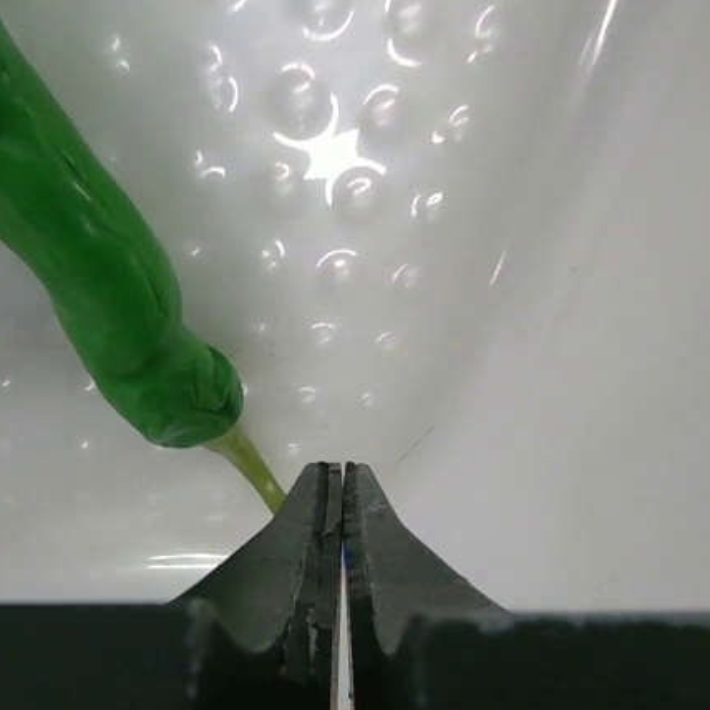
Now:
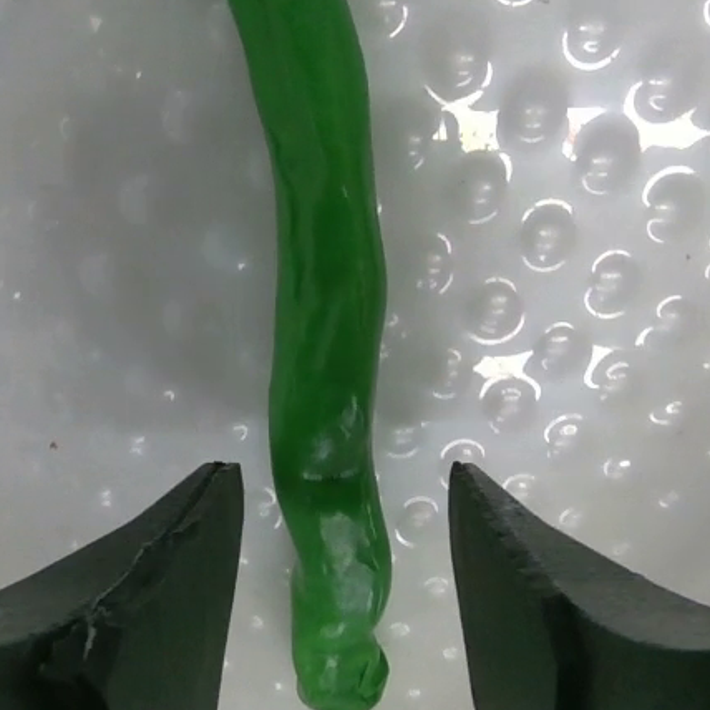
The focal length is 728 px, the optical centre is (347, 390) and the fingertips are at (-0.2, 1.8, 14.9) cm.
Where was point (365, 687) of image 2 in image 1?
[207, 398]
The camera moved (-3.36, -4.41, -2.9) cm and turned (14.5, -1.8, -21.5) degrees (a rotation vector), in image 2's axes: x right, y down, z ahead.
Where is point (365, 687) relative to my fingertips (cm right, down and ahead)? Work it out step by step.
Same point in image 1: (207, 398)
Lens distortion: small
Without the rotation = (207, 398) rotated by (-14.5, 1.8, 21.5) degrees = (199, 532)
Parallax in x = 199 - 365 = -166 px
Pixels from centre = 199 - 347 = -148 px
Depth = (focal length · move right - pixels from centre · move ahead) / parallax = (728 · (-3.36) - (-148) · (-2.9)) / (-166) = (-2446.08 - 429.2) / (-166) = -2875.28 / (-166) = 17.3 cm
Right of the camera = (x - centre x) · depth / focal length = (365 - 347) · 17.3 / 728 = 0.4 cm
Down from the camera = (y - centre y) · depth / focal length = (687 - 390) · 17.3 / 728 = 7.1 cm
From the fingertips = (right, down, depth) - fingertips = (0.4, 7.1, 17.3) - (-0.2, 1.8, 14.9) = (0.6, 5.3, 2.4) cm
Would the fingertips close on that exact spot? no
